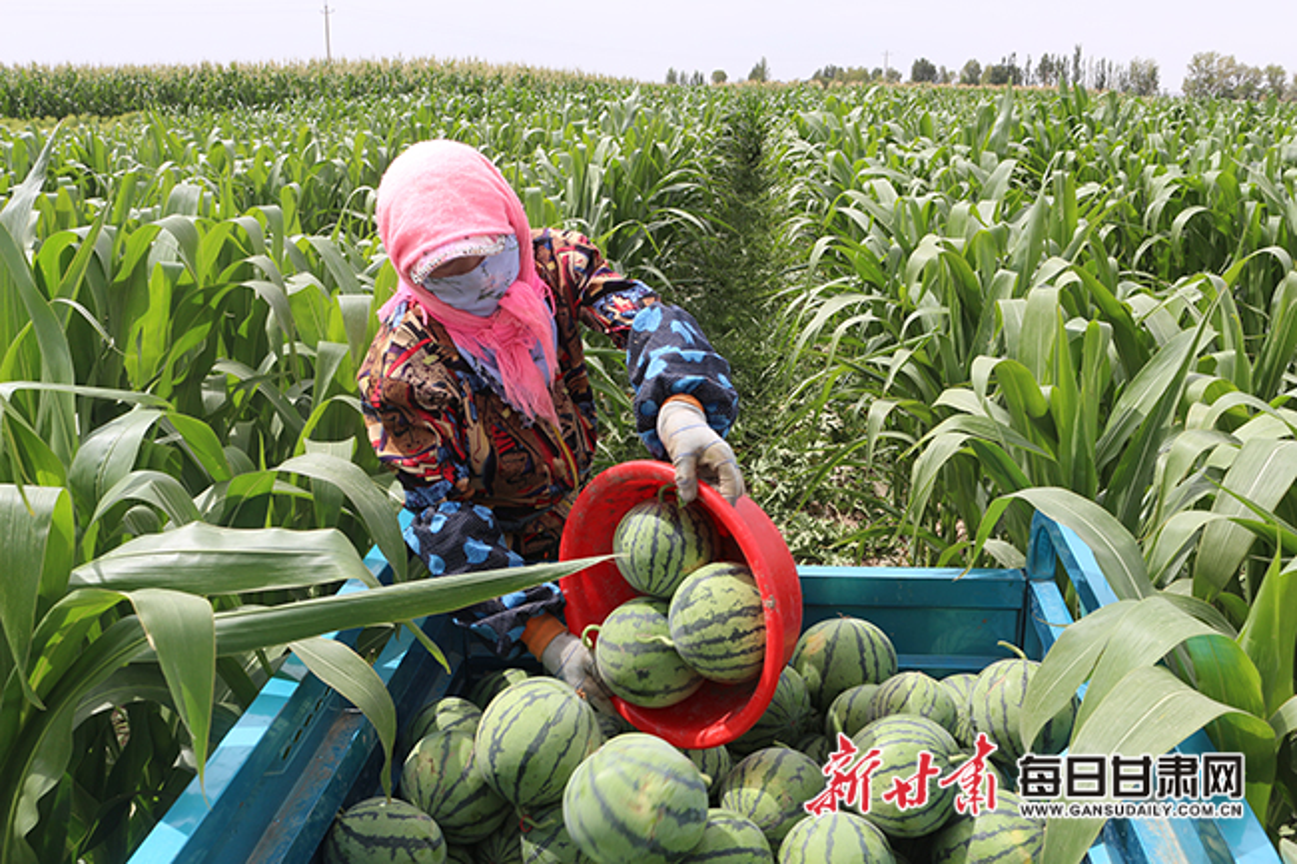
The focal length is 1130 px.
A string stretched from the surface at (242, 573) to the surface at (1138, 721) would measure 0.95 metres.
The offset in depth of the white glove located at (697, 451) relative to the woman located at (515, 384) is -0.35 metres.
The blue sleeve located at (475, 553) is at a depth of 1.75 metres.
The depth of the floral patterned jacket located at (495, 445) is 2.01 metres.
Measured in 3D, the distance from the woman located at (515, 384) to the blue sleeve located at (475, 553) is 0.35 metres.
